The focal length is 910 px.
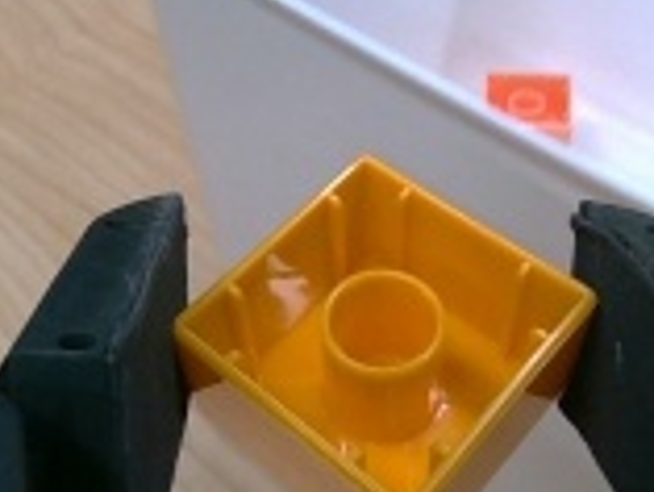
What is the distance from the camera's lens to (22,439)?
6.9cm

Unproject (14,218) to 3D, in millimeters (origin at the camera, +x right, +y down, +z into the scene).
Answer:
(-121, -10, 347)

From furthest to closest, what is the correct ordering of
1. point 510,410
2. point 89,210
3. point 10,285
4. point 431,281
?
point 89,210 → point 10,285 → point 431,281 → point 510,410

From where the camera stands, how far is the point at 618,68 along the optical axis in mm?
339

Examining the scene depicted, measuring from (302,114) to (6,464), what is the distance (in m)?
0.13

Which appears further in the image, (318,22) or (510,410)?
(318,22)

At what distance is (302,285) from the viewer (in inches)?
4.42

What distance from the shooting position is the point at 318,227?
0.11m

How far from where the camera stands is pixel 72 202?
1.149 feet

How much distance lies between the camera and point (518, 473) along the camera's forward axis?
0.681 ft

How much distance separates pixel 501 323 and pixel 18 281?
0.829ft

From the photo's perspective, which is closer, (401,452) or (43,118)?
(401,452)

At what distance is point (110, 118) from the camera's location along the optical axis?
1.257 ft

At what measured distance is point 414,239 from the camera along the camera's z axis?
0.374ft

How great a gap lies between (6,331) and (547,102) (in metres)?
0.21

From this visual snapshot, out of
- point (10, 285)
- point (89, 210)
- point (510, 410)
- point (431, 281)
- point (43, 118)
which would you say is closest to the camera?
point (510, 410)

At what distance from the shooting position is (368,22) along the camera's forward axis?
31.2 centimetres

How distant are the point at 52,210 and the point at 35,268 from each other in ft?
0.10

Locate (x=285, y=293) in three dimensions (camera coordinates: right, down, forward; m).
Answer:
(-0.005, 0.006, 0.110)

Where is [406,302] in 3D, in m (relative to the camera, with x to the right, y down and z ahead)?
(0.009, 0.006, 0.101)

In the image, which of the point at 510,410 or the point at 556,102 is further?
the point at 556,102

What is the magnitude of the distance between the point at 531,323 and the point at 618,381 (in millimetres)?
14
